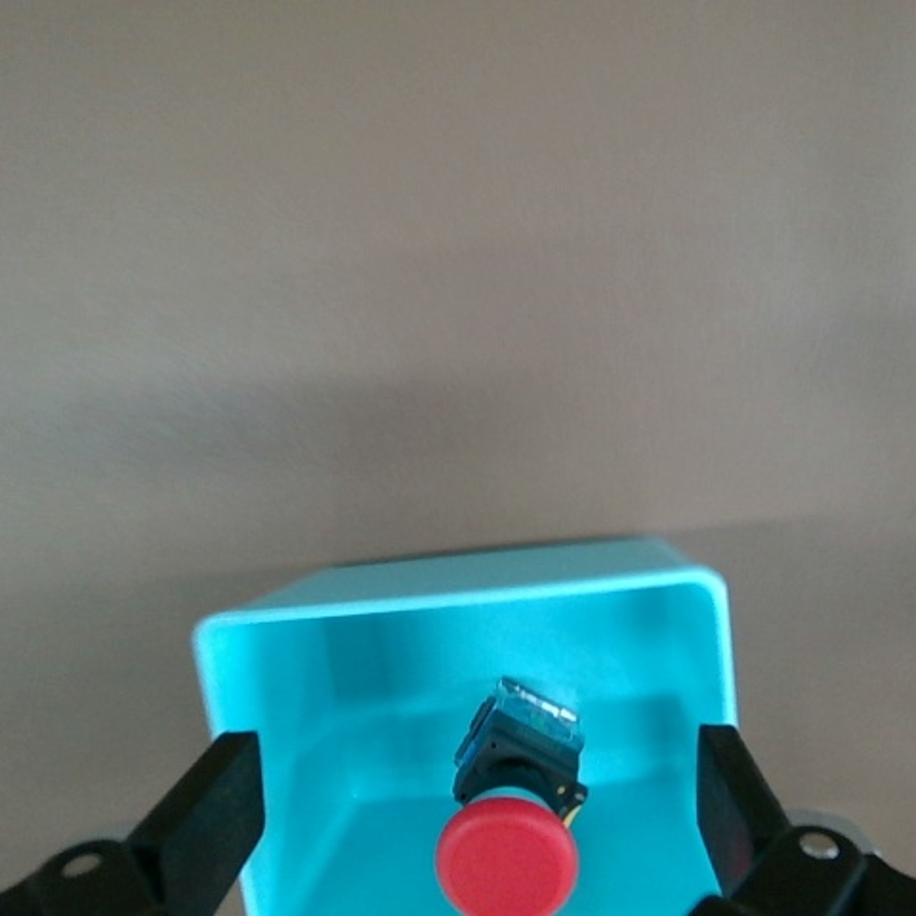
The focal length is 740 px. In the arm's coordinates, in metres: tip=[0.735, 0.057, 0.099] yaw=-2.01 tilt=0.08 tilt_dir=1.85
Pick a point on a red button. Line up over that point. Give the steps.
Red button: at (508, 857)
Where the gripper would land: (519, 594)
Gap right in the picture: about 0.002 m
Gap up in the picture: about -0.048 m
Picture right, in the arm's axes = (cos(yaw), sin(yaw)) = (cos(-2.01), sin(-2.01)) = (-0.425, -0.905)
Picture up, in the arm's axes = (-sin(yaw), cos(yaw)) = (0.905, -0.425)
Move = gap right * picture right + gap up * picture up = 0.002 * (-0.425, -0.905) + (-0.048) * (0.905, -0.425) = (-0.044, 0.019) m
New position = tip + move = (0.735, 0.057) + (-0.044, 0.019) = (0.691, 0.076) m
Length of the move = sqrt((-0.044)^2 + 0.019^2) = 0.048 m
Already lined up (within 0.02 m)? 0.048 >= 0.02, so no
